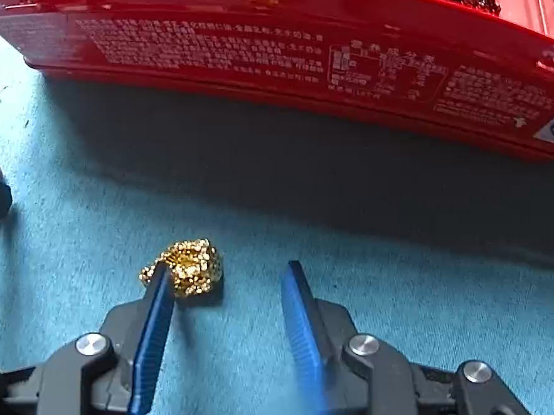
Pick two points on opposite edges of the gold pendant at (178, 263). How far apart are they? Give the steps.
True span ~ 1.9 cm
Edge pixels: (176, 243), (184, 298)
Span in pixels = sqrt((184 - 176)**2 + (298 - 243)**2) = 56 px
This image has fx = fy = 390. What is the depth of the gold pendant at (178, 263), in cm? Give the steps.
Distance = focal length * true span / span in pixels = 390 * 1.9 / 56 = 13.2 cm
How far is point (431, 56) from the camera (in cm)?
8.6
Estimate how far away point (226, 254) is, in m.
0.132
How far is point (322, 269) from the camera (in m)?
0.125
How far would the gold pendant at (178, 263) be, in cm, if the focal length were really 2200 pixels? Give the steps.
Distance = focal length * true span / span in pixels = 2200 * 1.9 / 56 = 74.6 cm
